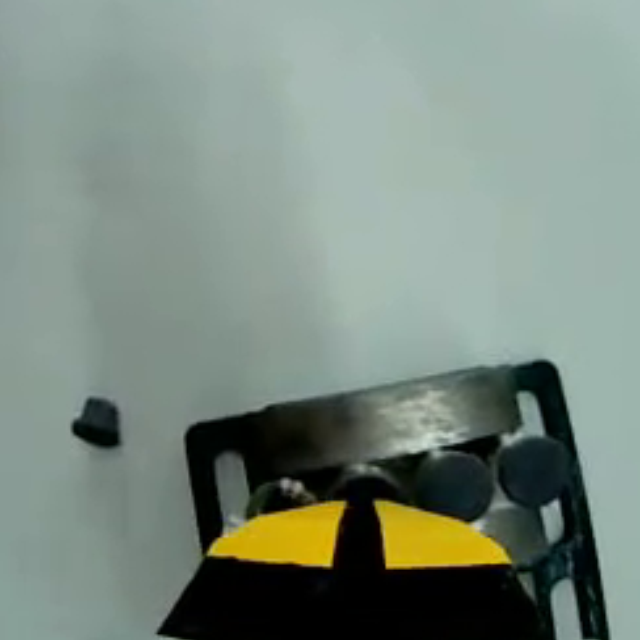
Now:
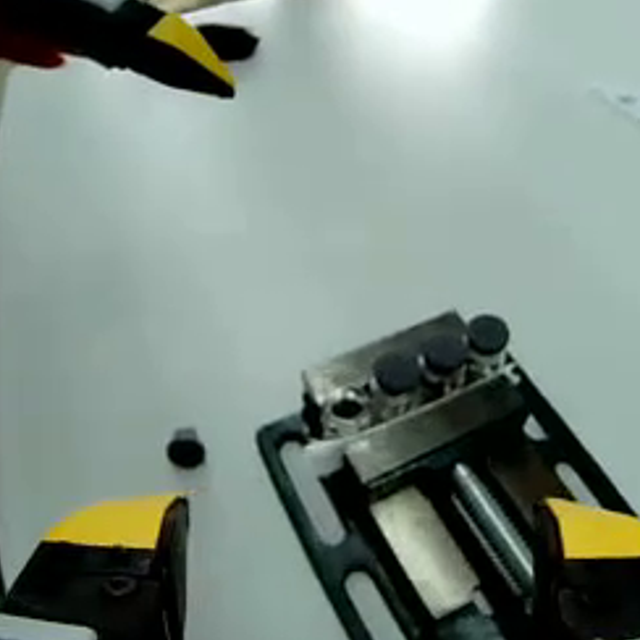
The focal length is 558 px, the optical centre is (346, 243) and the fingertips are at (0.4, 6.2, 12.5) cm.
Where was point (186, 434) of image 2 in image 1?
[103, 409]
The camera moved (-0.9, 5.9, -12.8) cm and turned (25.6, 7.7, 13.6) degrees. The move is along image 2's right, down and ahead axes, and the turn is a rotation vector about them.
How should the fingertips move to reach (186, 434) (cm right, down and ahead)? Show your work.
In image 1: (103, 409)
Lens distortion: large, but it has little effect on this depth
Without the rotation = (103, 409) rotated by (-25.6, -7.7, -13.6) degrees = (8, 878)
Parallax in y = 878 - 434 = 444 px
Pixels from centre = 878 - 243 = 635 px
Depth = (focal length * move down - pixels from centre * move ahead) / parallax = (558 * 5.9 - 635 * (-12.8)) / 444 = (3292.2 - (-8128)) / 444 = 11420.2 / 444 = 25.7 cm
Right of the camera ~ -7.9 cm
Down from the camera ~ 9.5 cm
Offset = (right, down, depth) - fingertips = (-7.9, 9.5, 25.7) - (0.4, 6.2, 12.5) = (-8.3, 3.3, 13.2) cm
Between the fingers? no
